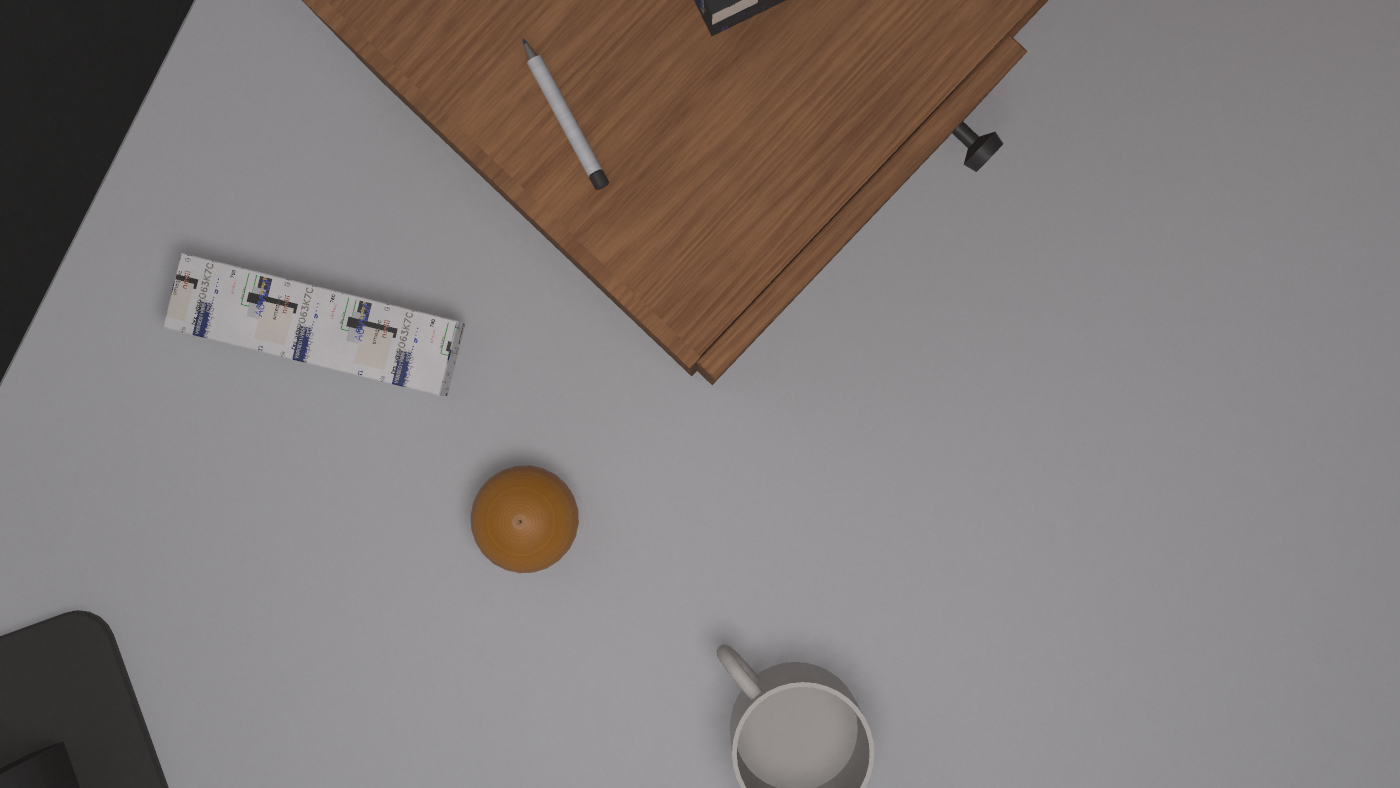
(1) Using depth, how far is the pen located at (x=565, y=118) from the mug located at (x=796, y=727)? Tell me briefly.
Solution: That's roughly 1.6 feet.
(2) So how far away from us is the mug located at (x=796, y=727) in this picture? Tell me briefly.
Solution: About 4.2 feet.
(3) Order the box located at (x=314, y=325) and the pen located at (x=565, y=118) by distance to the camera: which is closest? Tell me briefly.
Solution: The pen is the nearer one.
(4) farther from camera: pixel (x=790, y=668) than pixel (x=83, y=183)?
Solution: No
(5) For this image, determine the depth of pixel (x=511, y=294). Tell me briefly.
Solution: It's roughly 4.2 feet from the lens.
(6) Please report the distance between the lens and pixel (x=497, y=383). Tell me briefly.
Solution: Estimated at 4.2 feet.
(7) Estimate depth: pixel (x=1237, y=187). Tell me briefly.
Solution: Roughly 4.2 feet.
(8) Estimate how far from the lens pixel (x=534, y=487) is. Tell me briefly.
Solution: The camera is 4.0 feet from pixel (x=534, y=487).
